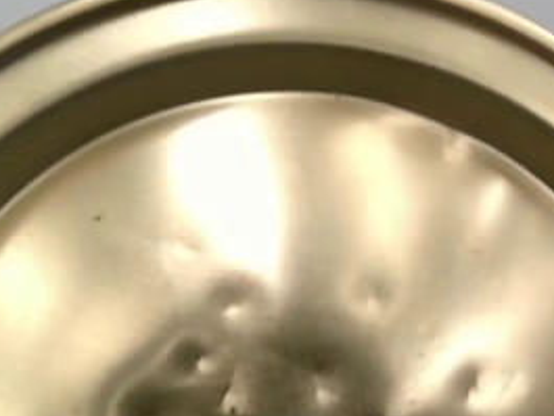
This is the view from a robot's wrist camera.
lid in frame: Yes
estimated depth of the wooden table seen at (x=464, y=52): Not in the image
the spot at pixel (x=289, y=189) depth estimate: 173 millimeters
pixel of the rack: Not in this picture
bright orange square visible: No
